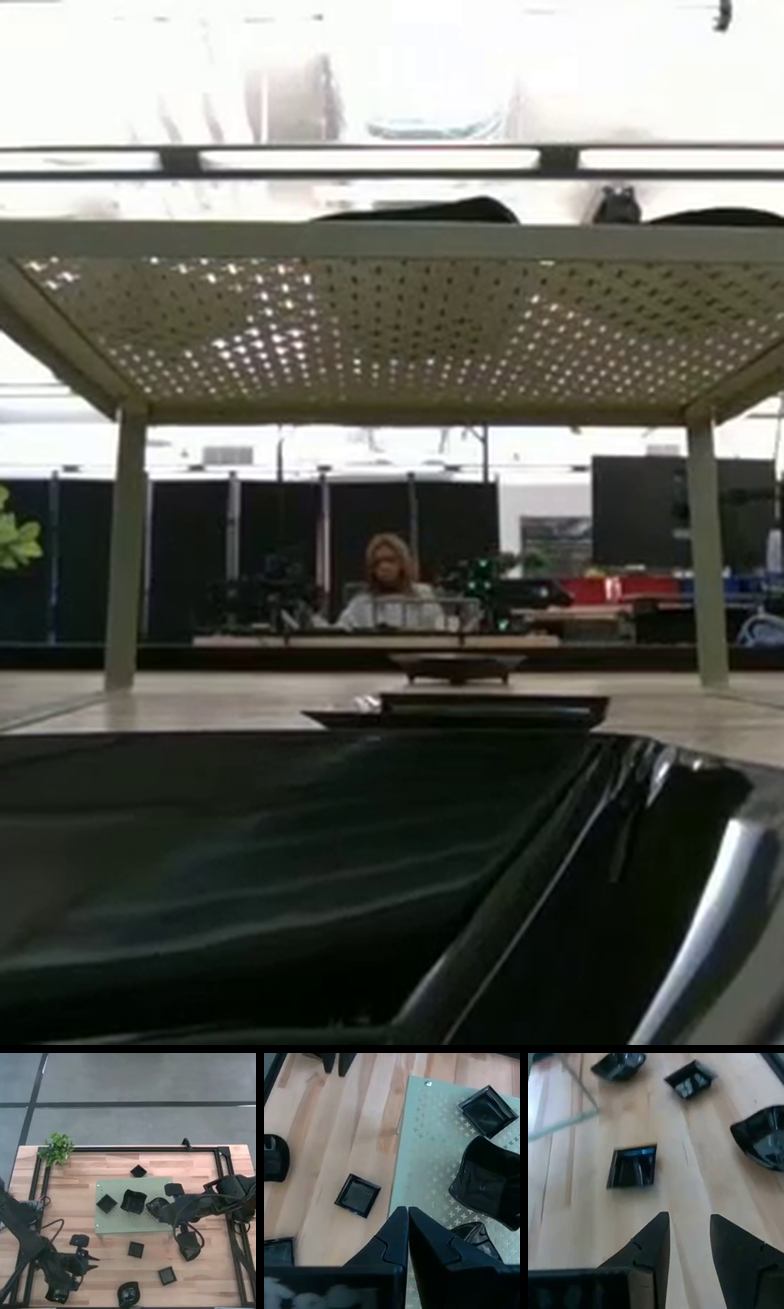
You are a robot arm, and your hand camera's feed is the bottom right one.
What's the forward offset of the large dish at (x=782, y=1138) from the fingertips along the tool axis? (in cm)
Something like 15.7 centimetres.
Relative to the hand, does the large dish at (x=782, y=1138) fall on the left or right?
Right, that's it.
